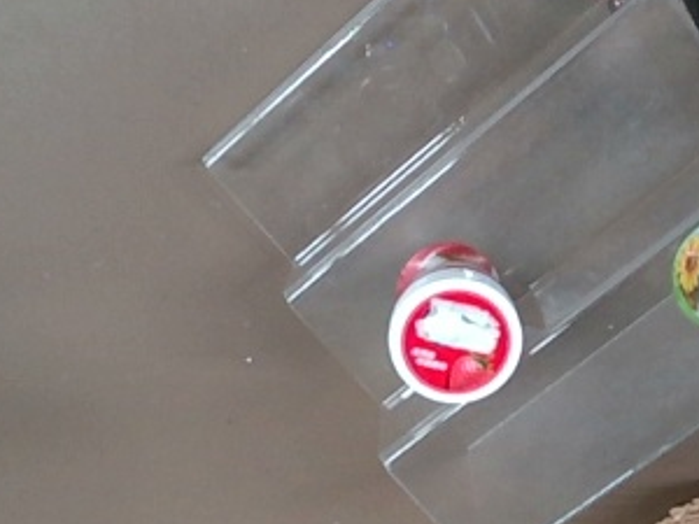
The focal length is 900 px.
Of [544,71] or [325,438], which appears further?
[325,438]

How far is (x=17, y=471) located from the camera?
1.911 ft

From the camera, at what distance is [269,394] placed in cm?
55.9

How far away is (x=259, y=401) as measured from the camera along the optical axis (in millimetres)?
560

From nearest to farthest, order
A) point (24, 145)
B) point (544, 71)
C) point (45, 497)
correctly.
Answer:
1. point (544, 71)
2. point (24, 145)
3. point (45, 497)

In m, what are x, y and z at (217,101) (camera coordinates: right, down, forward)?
(-0.074, -0.090, 0.523)

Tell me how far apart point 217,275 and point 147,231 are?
4.8 cm

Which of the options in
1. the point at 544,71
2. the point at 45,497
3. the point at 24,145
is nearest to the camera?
the point at 544,71

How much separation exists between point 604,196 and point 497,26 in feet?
0.369

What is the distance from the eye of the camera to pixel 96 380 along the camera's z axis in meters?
0.565

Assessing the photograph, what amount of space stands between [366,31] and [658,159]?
0.178 m

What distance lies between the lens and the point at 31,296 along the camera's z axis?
55.7cm

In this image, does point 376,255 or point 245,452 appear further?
point 245,452

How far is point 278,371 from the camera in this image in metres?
0.555

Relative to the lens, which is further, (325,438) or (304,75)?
(325,438)

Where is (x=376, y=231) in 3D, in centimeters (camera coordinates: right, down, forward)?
(1.6, -1.7, 52.3)

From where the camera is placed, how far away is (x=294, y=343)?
1.807ft

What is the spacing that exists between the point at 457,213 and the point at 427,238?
0.023 metres

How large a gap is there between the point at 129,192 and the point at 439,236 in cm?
18.3

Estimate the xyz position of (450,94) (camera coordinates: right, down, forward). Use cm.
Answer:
(5.7, -9.3, 51.2)

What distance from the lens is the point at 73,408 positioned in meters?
0.570

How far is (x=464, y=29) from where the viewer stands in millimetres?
504

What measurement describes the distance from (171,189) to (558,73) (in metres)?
0.230
